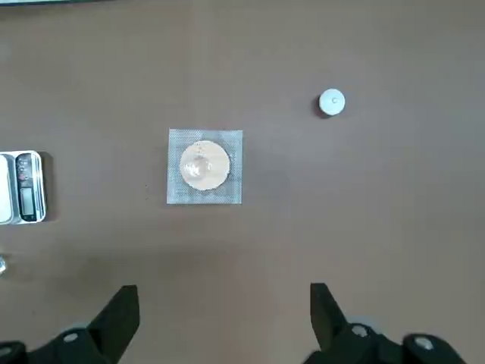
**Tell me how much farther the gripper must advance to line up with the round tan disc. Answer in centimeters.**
34.4 cm

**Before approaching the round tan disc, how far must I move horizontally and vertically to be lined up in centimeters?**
Left: 5.7 cm / up: 5.2 cm

